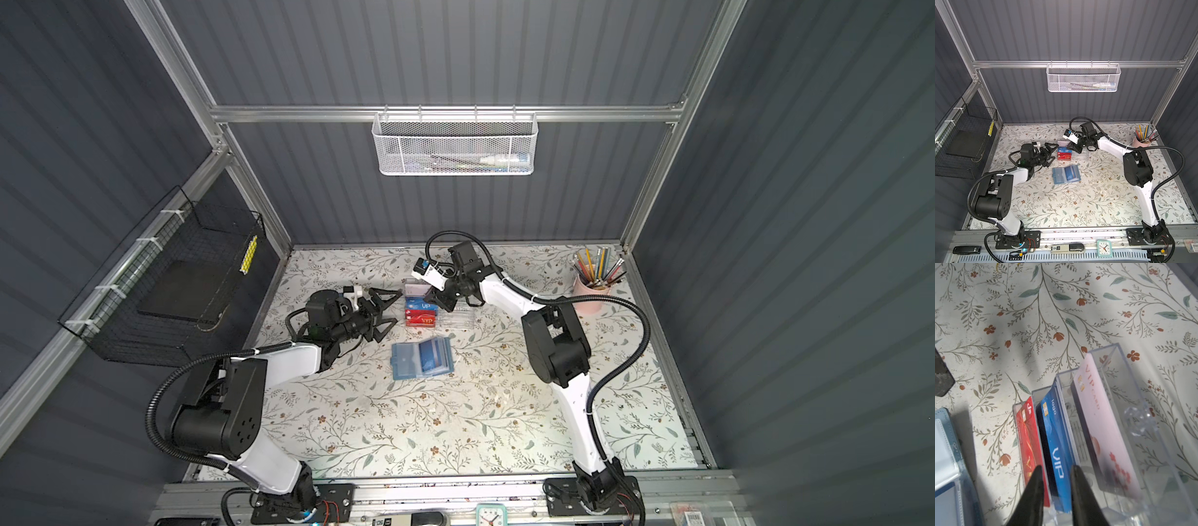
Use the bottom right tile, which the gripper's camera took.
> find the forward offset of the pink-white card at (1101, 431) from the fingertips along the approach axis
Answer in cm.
Around 2.5 cm
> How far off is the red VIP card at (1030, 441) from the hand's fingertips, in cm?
Around 6.9 cm
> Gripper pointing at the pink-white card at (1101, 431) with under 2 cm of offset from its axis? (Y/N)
N
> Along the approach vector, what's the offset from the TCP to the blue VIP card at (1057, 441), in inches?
Around 1.4 in
